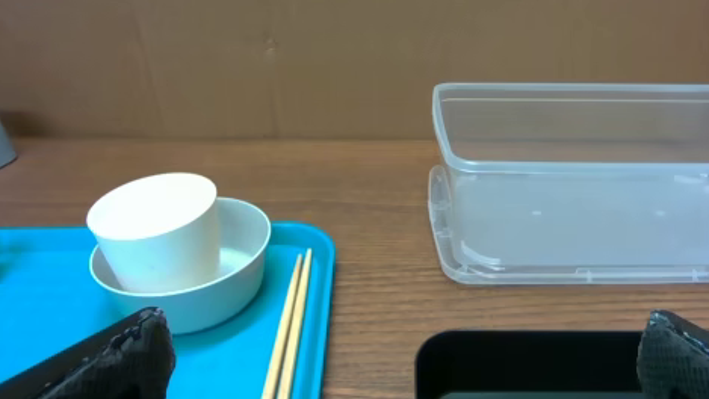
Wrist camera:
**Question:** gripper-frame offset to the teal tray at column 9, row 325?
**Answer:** Left by 27.6 cm, down by 17.8 cm and forward by 18.5 cm

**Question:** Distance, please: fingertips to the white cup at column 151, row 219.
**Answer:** 27.2 cm

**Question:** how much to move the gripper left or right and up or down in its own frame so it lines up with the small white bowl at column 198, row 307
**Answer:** Left by 13.6 cm and down by 15.3 cm

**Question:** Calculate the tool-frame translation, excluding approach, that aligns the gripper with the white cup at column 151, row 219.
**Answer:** Left by 16.3 cm and down by 9.7 cm

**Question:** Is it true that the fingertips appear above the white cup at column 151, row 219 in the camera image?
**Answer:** No

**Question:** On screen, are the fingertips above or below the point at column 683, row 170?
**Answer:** Below

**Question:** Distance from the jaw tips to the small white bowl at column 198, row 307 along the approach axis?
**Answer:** 17.7 cm

